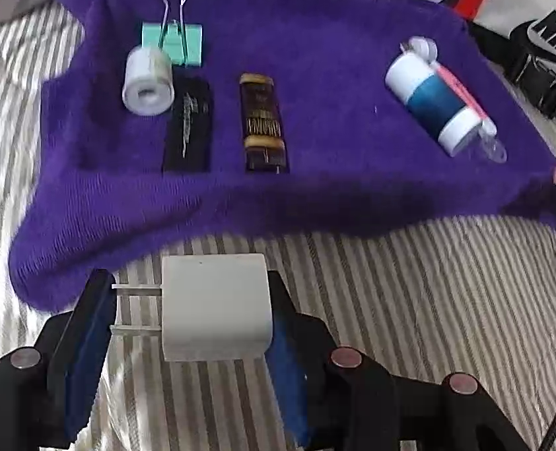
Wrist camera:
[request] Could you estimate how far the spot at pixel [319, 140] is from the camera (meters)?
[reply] 0.246 m
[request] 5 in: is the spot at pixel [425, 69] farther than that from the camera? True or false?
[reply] true
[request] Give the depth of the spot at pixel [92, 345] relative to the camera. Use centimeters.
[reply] 8.5 cm
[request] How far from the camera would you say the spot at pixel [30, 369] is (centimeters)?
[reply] 6.7 cm
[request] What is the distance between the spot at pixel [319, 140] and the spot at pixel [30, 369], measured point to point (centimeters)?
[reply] 21.1 cm
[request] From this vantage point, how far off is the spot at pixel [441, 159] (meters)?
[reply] 0.269 m
